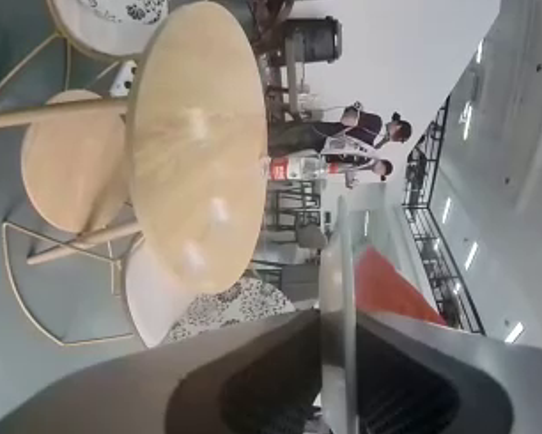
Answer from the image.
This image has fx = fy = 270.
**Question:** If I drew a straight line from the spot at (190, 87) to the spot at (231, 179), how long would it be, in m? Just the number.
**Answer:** 0.222

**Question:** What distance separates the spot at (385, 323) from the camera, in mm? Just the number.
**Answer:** 90

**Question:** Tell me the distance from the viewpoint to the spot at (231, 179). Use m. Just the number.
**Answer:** 0.561

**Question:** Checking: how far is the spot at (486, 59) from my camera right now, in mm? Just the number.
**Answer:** 4026

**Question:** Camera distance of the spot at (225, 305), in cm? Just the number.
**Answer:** 87.8

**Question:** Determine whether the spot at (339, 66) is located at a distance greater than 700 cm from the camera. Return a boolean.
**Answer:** False

